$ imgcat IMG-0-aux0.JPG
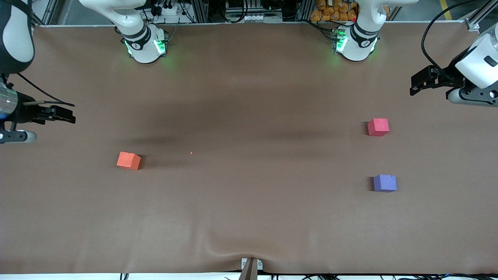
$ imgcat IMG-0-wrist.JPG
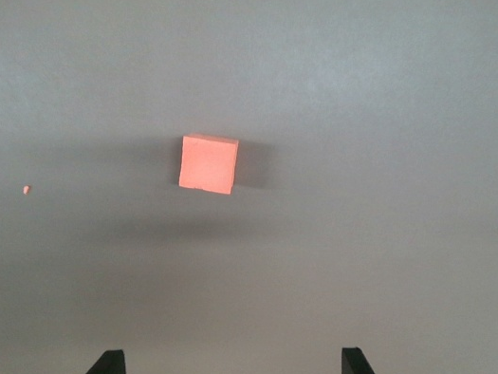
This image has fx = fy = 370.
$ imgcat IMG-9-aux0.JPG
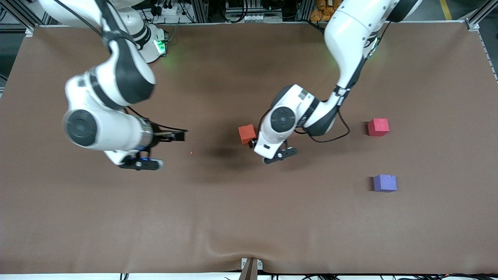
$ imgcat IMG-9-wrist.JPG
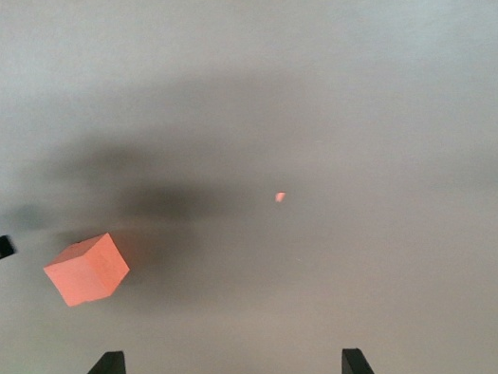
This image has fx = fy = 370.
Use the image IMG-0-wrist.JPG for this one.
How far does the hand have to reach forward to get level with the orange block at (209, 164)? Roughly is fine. Approx. 27 cm.
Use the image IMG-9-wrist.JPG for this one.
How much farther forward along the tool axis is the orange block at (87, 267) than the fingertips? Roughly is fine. Close to 25 cm.
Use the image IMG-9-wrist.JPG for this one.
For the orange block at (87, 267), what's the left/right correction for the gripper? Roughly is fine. Estimate: 18 cm left.
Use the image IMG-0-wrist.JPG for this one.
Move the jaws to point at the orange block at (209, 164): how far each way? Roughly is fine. Adjust 4 cm left and 9 cm up.
